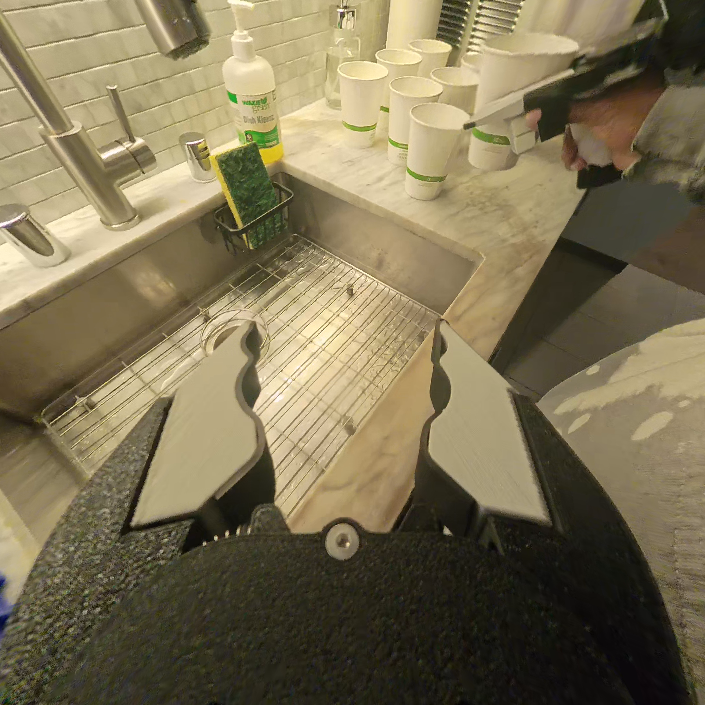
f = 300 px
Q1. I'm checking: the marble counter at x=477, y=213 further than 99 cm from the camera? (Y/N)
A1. N

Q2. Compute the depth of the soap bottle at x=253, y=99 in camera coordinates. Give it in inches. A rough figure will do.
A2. 18 in

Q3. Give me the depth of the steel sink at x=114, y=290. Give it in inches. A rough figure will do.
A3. 18 in

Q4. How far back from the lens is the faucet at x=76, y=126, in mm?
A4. 350 mm

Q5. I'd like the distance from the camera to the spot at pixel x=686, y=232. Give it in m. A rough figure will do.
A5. 1.97 m

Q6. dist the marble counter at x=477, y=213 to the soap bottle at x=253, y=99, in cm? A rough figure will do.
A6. 40 cm

